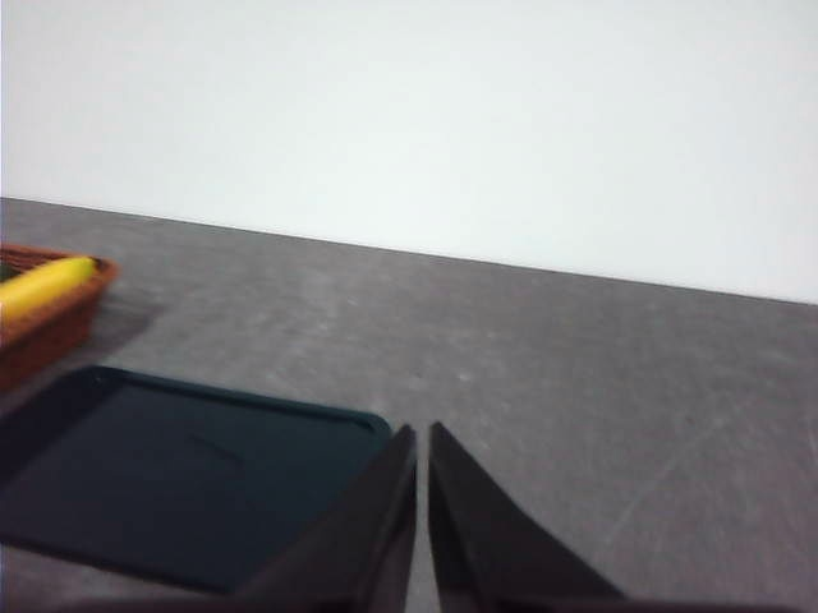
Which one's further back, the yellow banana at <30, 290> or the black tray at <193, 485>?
The yellow banana
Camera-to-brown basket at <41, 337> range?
46.0 cm
